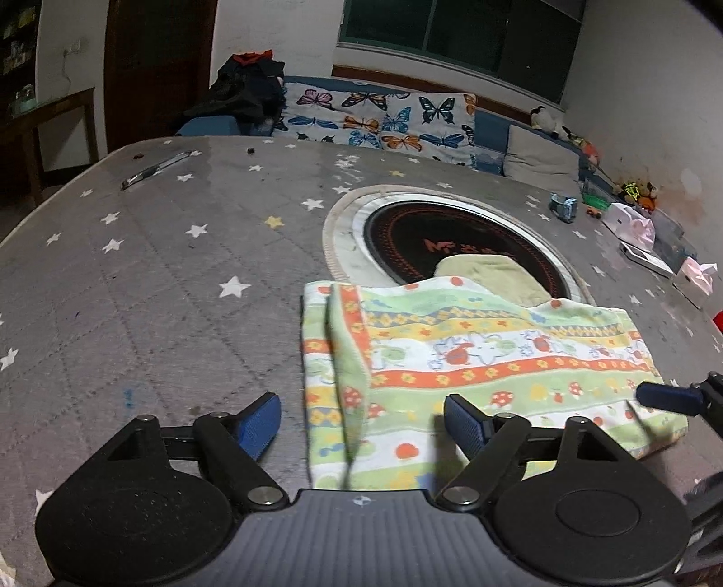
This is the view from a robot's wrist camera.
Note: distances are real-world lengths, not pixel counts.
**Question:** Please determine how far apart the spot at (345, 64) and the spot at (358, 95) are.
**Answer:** 72.9 centimeters.

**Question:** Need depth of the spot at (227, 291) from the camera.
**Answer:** 23.1 centimeters.

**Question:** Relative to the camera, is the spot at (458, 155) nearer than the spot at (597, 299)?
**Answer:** No.

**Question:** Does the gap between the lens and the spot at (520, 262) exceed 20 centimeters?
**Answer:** Yes.

